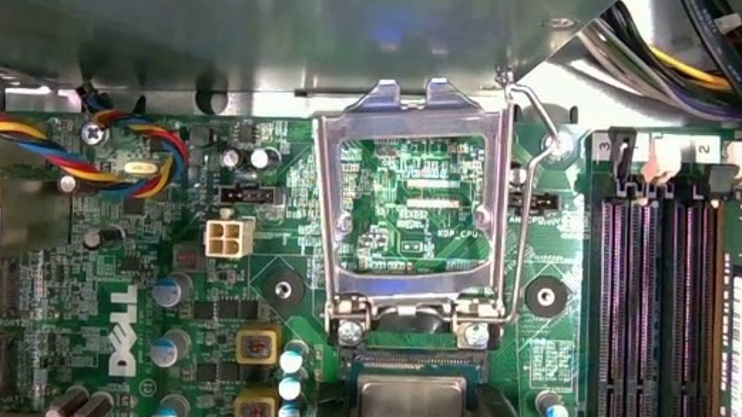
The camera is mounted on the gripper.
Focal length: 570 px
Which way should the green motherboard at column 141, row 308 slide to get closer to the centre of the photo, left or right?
right
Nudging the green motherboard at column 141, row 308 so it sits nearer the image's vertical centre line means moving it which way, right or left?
right
